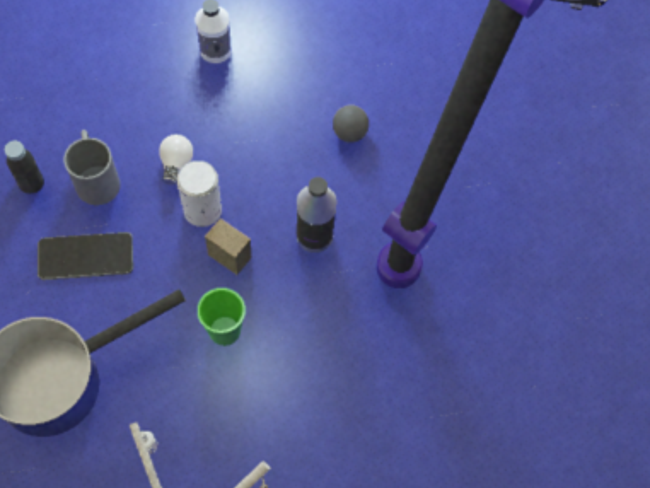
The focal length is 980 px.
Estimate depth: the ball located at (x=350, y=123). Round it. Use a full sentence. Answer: From where the picture was taken, the ball located at (x=350, y=123) is about 1.7 m away.
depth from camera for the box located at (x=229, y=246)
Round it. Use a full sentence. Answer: Looking through the camera, the box located at (x=229, y=246) is about 1.6 m away.
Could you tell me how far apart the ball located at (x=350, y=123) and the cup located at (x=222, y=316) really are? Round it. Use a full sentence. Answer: The 3D distance between the ball located at (x=350, y=123) and the cup located at (x=222, y=316) comes to 0.4 m.
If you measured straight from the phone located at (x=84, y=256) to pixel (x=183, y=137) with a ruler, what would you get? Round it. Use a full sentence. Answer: The 3D distance between the phone located at (x=84, y=256) and pixel (x=183, y=137) comes to 0.3 m.
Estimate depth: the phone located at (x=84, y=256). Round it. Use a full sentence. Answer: From the lens, the phone located at (x=84, y=256) is about 1.7 m away.
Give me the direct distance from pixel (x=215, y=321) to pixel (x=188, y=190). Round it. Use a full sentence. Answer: Measured in 3D, the distance from pixel (x=215, y=321) to pixel (x=188, y=190) is 0.2 m.
